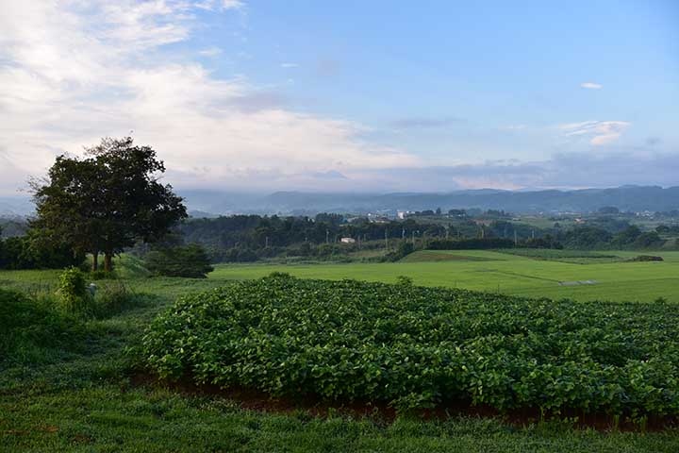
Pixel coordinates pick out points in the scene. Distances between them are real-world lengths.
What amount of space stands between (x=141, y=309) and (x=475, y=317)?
9.11 metres

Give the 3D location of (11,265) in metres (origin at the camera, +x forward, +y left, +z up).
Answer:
(25.62, 16.05, -1.92)

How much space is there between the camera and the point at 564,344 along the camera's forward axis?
8.41 metres

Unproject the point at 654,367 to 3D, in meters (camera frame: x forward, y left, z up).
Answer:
(7.03, -4.24, -1.89)

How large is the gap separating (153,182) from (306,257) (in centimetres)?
4596

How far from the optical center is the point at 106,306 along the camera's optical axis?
1380cm

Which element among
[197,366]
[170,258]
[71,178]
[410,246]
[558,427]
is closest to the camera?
[558,427]

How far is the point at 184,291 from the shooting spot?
19.2 m

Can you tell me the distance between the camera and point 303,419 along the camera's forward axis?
6.35 meters

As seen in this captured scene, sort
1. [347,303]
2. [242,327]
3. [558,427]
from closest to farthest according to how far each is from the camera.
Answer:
1. [558,427]
2. [242,327]
3. [347,303]

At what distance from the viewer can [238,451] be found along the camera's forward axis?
17.3ft

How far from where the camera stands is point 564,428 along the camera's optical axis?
600 centimetres

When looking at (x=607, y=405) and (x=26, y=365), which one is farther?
(x=26, y=365)

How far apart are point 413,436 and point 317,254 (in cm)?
6541

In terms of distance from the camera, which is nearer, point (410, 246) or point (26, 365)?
point (26, 365)

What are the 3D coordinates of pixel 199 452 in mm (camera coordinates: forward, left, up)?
(5219, 1396, -2252)

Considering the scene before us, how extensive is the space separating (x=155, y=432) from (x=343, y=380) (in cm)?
226

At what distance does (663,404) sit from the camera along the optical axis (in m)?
6.08

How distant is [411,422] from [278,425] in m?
1.55

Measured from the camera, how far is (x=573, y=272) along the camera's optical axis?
41.6 metres

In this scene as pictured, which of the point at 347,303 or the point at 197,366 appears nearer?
the point at 197,366

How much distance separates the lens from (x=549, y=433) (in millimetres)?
5871

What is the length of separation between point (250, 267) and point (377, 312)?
44579mm
